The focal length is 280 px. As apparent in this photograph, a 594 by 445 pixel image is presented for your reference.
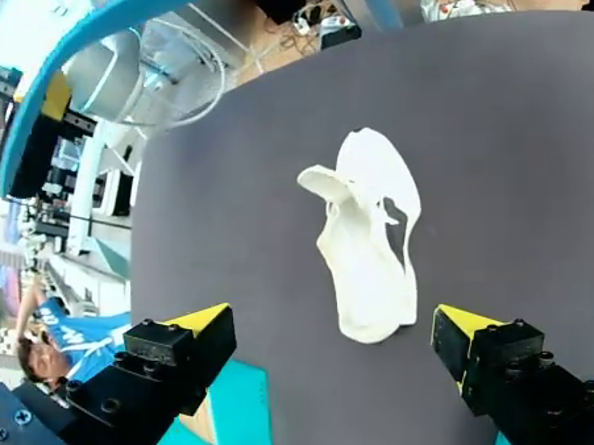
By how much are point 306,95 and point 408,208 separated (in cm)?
31.9

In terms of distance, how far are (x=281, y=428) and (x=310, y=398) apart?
117 millimetres

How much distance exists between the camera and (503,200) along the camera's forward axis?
295 mm

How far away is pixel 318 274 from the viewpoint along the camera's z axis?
1.448ft

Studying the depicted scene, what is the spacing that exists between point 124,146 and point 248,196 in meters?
3.126

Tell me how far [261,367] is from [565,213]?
56.4 centimetres

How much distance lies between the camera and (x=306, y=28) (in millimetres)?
1634

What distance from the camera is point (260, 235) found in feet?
1.715

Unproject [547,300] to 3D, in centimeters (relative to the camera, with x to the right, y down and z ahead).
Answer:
(31.4, 11.0, 24.0)

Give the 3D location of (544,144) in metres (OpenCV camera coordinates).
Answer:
(0.341, -0.105, 0.262)

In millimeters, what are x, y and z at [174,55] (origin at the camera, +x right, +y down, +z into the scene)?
(-1349, -1687, 2338)

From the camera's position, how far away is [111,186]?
2.552m

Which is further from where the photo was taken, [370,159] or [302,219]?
[302,219]

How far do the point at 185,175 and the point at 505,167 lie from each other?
2.372 feet

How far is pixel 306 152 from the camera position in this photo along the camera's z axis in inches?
19.32

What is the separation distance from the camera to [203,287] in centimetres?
60.1

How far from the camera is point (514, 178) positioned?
0.288m

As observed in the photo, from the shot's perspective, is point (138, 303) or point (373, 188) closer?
point (373, 188)

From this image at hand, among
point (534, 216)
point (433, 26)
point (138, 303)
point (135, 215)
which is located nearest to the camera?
point (534, 216)

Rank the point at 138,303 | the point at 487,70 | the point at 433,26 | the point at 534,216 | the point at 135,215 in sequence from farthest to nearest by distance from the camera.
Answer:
1. the point at 135,215
2. the point at 138,303
3. the point at 433,26
4. the point at 487,70
5. the point at 534,216

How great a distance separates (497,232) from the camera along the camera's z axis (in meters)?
0.296

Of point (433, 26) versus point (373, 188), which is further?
point (433, 26)

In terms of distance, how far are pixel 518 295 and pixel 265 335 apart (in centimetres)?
41.8
